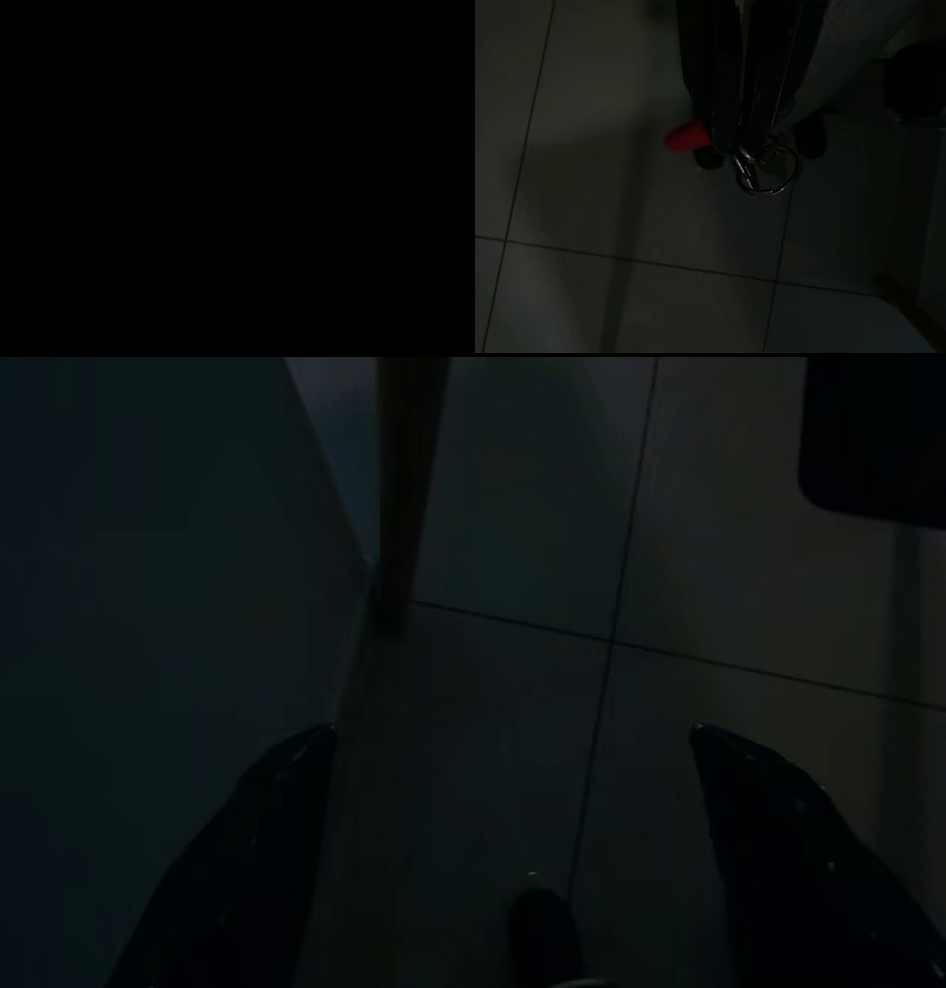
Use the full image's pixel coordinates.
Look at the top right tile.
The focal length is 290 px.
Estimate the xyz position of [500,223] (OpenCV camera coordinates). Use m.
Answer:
(-0.451, 0.092, 0.617)

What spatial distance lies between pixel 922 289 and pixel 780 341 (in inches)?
12.95

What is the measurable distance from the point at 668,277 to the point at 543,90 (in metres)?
0.495

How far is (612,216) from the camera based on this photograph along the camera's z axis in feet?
2.102

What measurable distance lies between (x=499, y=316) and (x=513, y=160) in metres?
0.335

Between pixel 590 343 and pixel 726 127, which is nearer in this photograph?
pixel 726 127

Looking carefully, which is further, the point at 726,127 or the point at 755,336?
the point at 755,336

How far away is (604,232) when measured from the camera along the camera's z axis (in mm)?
639

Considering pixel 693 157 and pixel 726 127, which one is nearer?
pixel 726 127

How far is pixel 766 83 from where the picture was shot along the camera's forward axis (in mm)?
72

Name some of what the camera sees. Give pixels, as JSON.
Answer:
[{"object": "red tag", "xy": [687, 137]}]

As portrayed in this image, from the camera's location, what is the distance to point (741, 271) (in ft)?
2.192

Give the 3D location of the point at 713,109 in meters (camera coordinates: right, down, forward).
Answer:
(0.001, -0.019, 0.078)

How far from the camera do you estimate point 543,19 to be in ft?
2.074

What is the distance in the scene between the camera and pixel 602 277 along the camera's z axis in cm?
63.9

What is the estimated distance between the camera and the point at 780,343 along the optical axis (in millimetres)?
681

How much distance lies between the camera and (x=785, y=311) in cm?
68.0
